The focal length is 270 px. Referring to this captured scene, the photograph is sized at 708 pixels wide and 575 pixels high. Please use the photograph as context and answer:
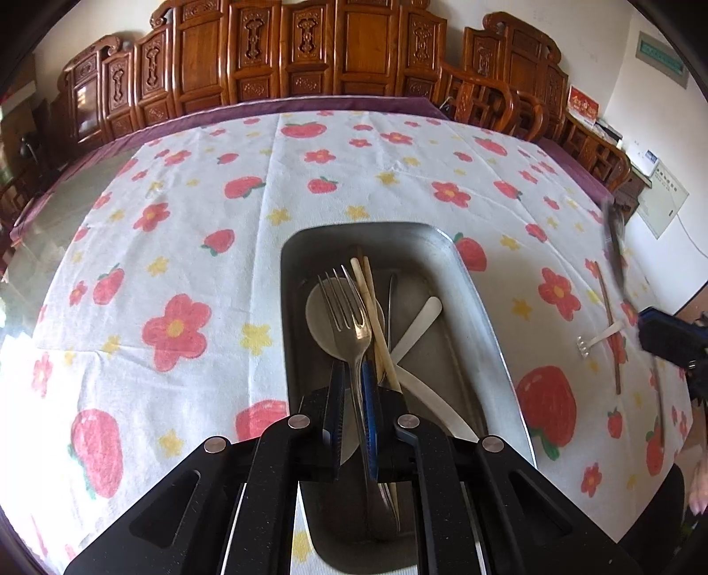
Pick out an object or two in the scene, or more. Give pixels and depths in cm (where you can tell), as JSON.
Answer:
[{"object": "metal tray", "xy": [478, 305], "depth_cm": 15.9}, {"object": "metal fork", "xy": [348, 305], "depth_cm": 17.2}, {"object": "white plastic fork", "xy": [598, 341]}]

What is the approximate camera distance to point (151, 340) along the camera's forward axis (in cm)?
18.0

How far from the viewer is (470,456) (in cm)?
6.8

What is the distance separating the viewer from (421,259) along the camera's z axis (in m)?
0.214

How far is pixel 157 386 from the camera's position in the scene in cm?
16.1

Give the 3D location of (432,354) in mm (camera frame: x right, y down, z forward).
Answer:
(58, 40, 194)

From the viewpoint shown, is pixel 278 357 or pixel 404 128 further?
pixel 404 128

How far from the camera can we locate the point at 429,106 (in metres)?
0.862

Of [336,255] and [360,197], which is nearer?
[336,255]

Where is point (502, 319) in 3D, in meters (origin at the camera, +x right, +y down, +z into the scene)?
(0.134, 0.016, 0.219)

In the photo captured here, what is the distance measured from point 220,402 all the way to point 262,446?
0.396 feet

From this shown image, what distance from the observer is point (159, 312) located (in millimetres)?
195

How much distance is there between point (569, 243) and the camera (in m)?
0.299

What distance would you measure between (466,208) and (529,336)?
0.174 meters

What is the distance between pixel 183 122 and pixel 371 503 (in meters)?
1.216

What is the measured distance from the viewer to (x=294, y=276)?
181 millimetres

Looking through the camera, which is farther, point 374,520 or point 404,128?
point 404,128

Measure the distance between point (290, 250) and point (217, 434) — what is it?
0.135 meters
